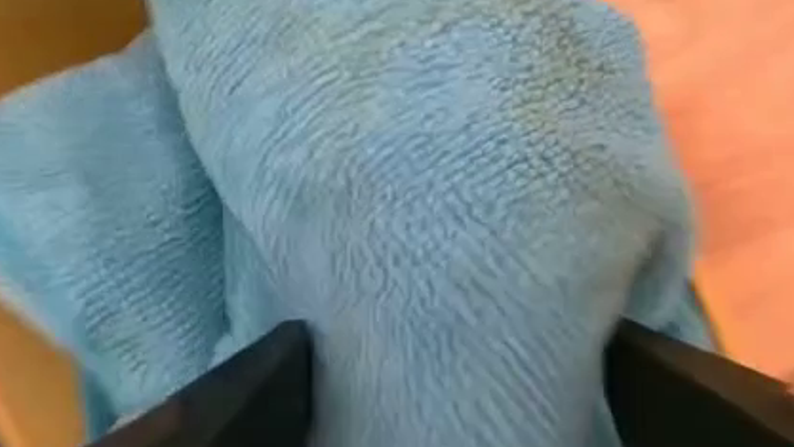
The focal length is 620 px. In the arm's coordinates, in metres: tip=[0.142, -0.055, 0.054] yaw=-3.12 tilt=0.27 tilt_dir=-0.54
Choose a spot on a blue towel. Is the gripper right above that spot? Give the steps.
Blue towel: pixel (410, 202)
Spot straight below the gripper: (452, 351)
Offset right in the image ~ -0.003 m
Offset up in the image ~ 0.028 m
Image right, in the arm's axes = (cos(yaw), sin(yaw)) = (cos(-3.12), sin(-3.12)) = (-1.000, -0.022)
Image up, in the arm's axes = (-sin(yaw), cos(yaw)) = (0.022, -1.000)
Move = offset right * image right + offset up * image up = -0.003 * (-1.000, -0.022) + 0.028 * (0.022, -1.000) = (0.004, -0.028) m
Goal = tip + move = (0.142, -0.055) + (0.004, -0.028) = (0.146, -0.083) m
Length of the move = sqrt(0.004**2 + (-0.028)**2) = 0.028 m
Lined up (within 0.02 m)? 0.028 >= 0.02, so no
